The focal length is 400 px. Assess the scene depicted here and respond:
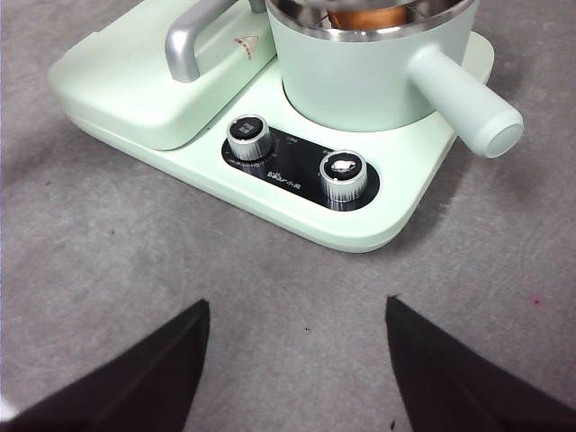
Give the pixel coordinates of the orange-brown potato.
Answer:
(371, 16)

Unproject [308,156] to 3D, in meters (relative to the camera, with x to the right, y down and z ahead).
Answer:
(0.010, -0.045, 0.313)

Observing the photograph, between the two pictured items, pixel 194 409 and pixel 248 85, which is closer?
pixel 194 409

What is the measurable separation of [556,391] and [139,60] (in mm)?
401

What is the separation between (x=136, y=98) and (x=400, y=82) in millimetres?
208

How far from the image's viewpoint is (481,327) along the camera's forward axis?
0.28 m

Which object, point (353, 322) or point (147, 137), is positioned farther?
point (147, 137)

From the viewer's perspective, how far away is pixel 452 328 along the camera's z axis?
11.00 inches

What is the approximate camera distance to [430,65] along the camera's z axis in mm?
262

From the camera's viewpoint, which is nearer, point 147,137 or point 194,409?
point 194,409

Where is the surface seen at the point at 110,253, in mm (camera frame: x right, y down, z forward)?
(-161, 34, 355)

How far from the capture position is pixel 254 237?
1.129 ft

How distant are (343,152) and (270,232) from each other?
0.10 metres

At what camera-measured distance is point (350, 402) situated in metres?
0.26

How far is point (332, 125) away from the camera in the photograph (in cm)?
32.5

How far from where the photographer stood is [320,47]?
272mm

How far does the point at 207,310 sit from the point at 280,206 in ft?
0.56

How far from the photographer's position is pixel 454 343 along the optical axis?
9.2 cm

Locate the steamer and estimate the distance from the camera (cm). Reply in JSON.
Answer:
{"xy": [369, 76], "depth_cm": 27.9}
